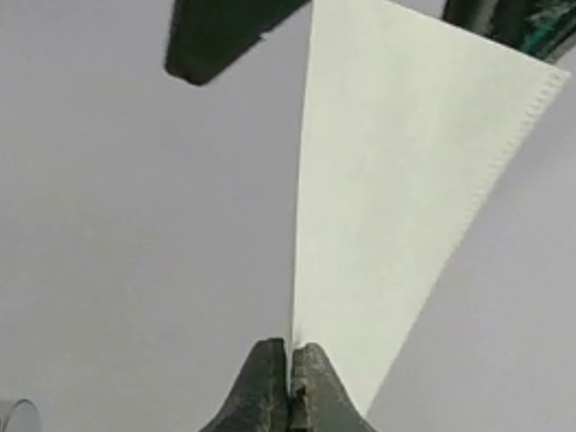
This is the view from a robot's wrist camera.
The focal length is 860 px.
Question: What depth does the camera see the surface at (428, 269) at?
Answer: 6.8 inches

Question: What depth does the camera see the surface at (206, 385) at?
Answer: 28.3 inches

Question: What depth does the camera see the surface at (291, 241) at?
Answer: 29.5 inches

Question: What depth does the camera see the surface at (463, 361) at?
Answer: 27.9 inches

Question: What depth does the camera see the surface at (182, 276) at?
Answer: 29.4 inches

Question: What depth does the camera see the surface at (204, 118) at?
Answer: 31.0 inches

